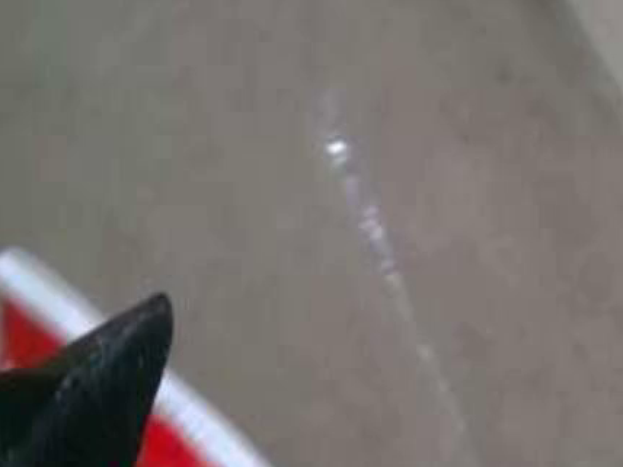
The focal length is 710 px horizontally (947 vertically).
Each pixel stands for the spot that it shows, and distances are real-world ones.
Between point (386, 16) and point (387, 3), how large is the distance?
0.68 inches

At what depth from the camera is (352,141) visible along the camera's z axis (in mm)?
515

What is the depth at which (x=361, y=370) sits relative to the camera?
1.358 feet

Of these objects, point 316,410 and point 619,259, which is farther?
point 619,259

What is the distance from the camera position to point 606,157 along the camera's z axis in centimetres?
67.0

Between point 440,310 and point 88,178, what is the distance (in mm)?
222

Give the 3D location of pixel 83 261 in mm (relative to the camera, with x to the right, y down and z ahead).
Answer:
(-113, 11, 378)

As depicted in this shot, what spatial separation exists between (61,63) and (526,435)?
0.33 m

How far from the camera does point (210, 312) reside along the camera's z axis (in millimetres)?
392

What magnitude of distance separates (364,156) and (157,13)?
0.508ft

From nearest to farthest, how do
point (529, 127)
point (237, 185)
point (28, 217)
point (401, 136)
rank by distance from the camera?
point (28, 217)
point (237, 185)
point (401, 136)
point (529, 127)

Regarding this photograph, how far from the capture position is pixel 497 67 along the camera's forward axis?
66.0 cm

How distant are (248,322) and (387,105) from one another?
8.39 inches

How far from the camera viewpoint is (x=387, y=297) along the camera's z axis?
0.45 metres

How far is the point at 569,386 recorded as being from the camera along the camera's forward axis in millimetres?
482

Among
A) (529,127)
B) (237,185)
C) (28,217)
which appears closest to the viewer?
(28,217)

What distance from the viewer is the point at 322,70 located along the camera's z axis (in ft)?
1.77

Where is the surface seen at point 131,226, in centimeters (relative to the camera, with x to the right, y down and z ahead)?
(-9.5, -0.2, 40.0)

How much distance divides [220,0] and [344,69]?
0.10m

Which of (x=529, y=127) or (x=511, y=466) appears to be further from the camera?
(x=529, y=127)

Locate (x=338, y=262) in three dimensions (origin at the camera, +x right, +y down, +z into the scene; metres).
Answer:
(0.018, 0.014, 0.449)

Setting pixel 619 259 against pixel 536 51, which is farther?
pixel 536 51

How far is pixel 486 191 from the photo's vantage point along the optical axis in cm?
55.5
